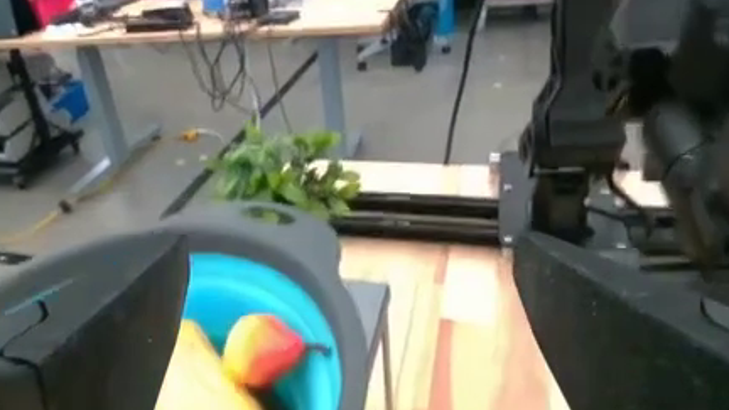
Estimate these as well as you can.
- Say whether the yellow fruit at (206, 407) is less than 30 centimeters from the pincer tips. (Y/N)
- Y.
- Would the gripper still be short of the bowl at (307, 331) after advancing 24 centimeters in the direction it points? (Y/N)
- N.
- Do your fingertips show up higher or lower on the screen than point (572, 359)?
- Higher.
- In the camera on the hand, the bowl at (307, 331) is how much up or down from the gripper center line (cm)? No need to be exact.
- 9 centimeters down.
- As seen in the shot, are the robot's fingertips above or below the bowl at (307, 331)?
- Above.
